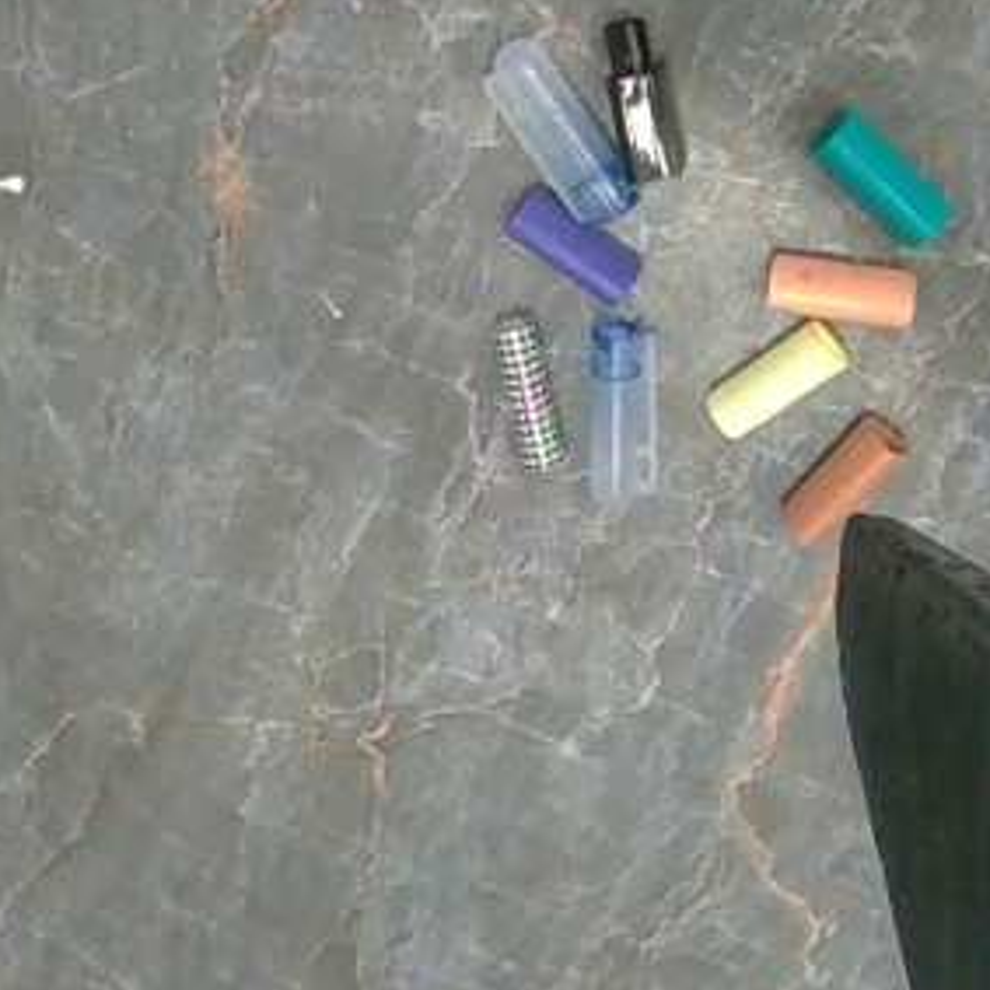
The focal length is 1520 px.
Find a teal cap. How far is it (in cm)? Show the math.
Location: (883, 176)
Opposite edges: (826, 128), (938, 233)
Size in pixels = √((938 - 826)² + (233 - 128)²) = 154 px
True size ≈ 3.2 cm
Distance = focal length · true size / size in pixels = 1520 · 3.2 / 154 = 31.6 cm
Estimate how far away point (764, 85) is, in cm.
31.9
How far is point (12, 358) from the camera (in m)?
0.39
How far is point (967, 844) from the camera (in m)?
0.11
